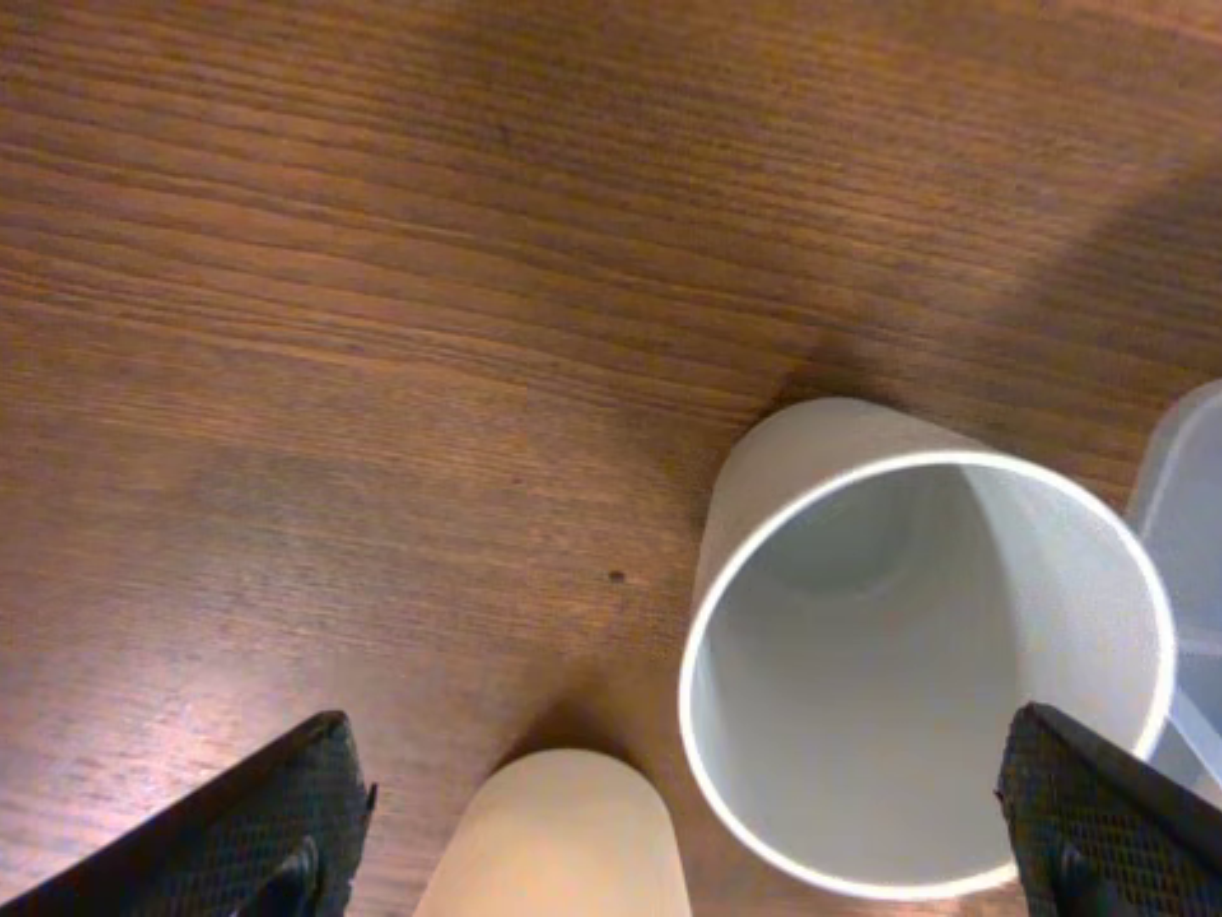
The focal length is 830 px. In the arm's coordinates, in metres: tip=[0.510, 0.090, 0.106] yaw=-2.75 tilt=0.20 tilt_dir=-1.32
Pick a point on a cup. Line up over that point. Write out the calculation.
Cup: at (930, 589)
Going straight down, the gripper lands at: (677, 477)
Gap right in the picture ≈ 0.062 m
Gap up in the picture ≈ -0.025 m
Picture right, in the arm's axes = (cos(yaw), sin(yaw)) = (cos(-2.75), sin(-2.75)) = (-0.924, -0.382)
Picture up, in the arm's axes = (-sin(yaw), cos(yaw)) = (0.382, -0.924)
Move = gap right · picture right + gap up · picture up = 0.062 · (-0.924, -0.382) + (-0.025) · (0.382, -0.924) = (-0.067, -0.001) m
Target = tip + move = (0.510, 0.090) + (-0.067, -0.001) = (0.443, 0.089) m
Length of the move = √((-0.067)² + (-0.001)²) = 0.067 m
Lined up already (within 0.02 m)? 0.067 ≥ 0.02, so no
